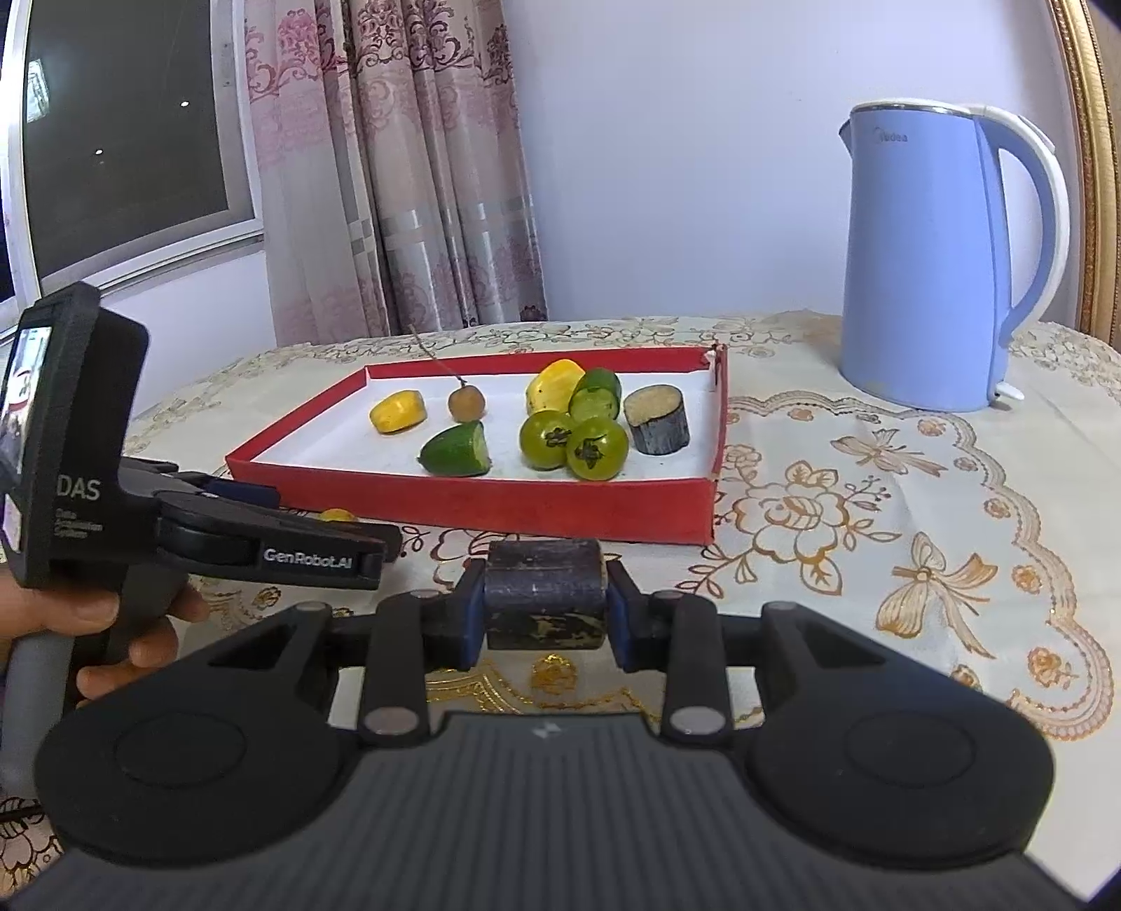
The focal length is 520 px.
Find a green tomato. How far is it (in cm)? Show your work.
Pixel: (597, 447)
Edges: (568, 437), (624, 460)
Size in pixels = √((624 − 568)² + (460 − 437)²) = 61 px
Real size ≈ 3.2 cm
Distance from the camera = focal length × real size / size in pixels = 520 × 3.2 / 61 = 27.3 cm
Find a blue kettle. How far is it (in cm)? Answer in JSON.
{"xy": [928, 324], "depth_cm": 29.4}
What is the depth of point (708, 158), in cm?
94.3
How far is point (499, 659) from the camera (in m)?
0.189
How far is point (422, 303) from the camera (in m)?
0.997
